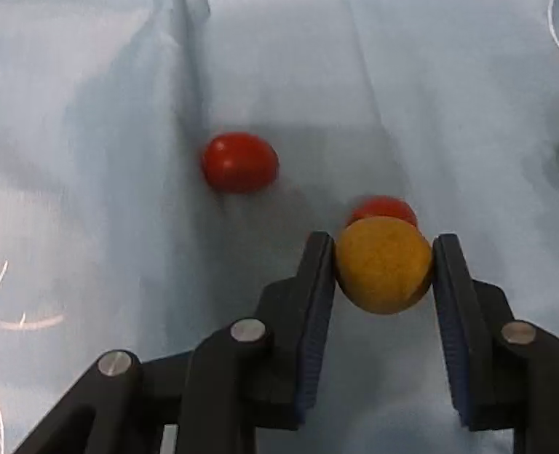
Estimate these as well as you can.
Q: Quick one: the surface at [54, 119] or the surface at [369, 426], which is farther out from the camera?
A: I think the surface at [54, 119].
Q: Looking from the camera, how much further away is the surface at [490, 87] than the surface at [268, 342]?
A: About 13.1 cm further away.
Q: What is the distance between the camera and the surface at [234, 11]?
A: Somewhere near 22.4 cm.
